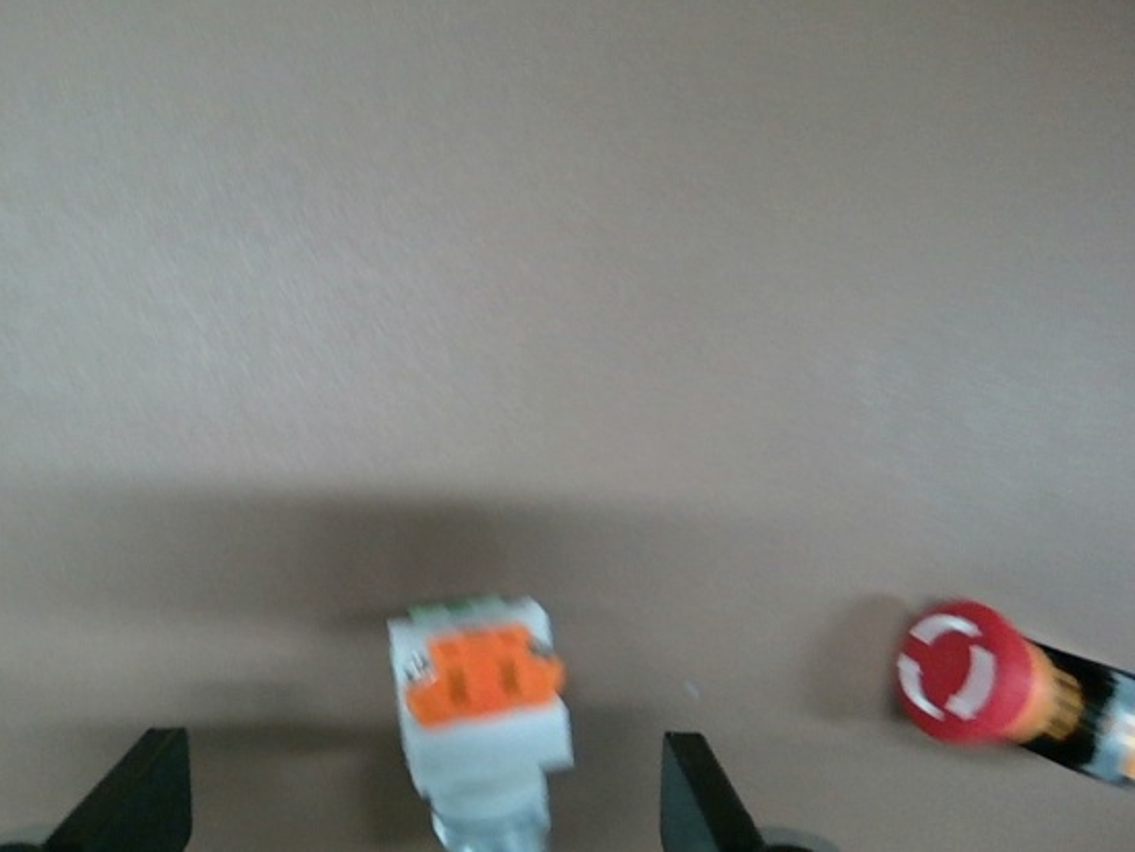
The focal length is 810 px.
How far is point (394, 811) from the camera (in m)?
0.208
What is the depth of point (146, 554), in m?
0.194
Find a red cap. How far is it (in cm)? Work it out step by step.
Location: (962, 664)
Edge pixels: (949, 741), (979, 603)
Size in pixels = √((979 - 949)² + (741 - 603)²) = 141 px
True size ≈ 3.8 cm
Distance = focal length × true size / size in pixels = 810 × 3.8 / 141 = 21.8 cm
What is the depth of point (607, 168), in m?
0.214
